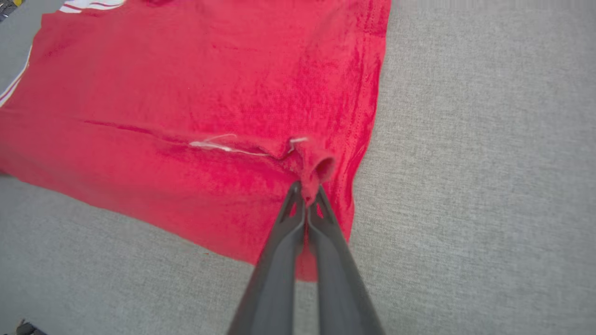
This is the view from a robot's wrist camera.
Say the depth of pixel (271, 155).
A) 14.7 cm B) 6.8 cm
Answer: A) 14.7 cm
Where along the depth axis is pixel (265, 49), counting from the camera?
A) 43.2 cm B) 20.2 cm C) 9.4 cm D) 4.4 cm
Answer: B) 20.2 cm
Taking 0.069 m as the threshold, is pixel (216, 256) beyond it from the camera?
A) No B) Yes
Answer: B) Yes
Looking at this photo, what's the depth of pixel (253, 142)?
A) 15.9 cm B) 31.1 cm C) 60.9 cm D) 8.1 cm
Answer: A) 15.9 cm
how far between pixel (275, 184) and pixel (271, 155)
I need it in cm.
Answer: 1.8 cm
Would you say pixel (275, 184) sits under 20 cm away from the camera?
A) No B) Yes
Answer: B) Yes
